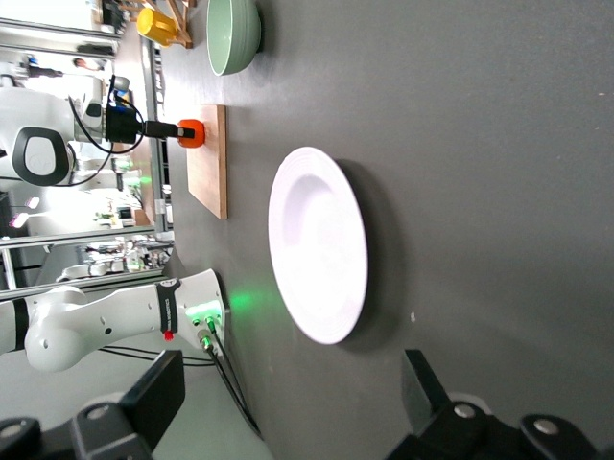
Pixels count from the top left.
Input: The point at [522, 168] further away than the point at [320, 276]? Yes or no?
Output: no
Input: Answer this for the image: the point at [365, 62] closer to the camera than the point at [466, 357]? Yes or no?
Output: no
Input: distance from camera to the plate near [319, 244]? I need it in centimeters. Leave out the unit.
Output: 45.1
Input: Would the point at [126, 295] be farther from the viewpoint than the point at [530, 20]? Yes or no?
Output: yes
Input: What's the depth to the point at [543, 74]? I need it in centimeters. Leave out the unit.
Output: 21.7
Input: How far is the point at [320, 276] located from the plate near [319, 244]? I need it in centimeters. Leave out the unit.
Output: 3.8
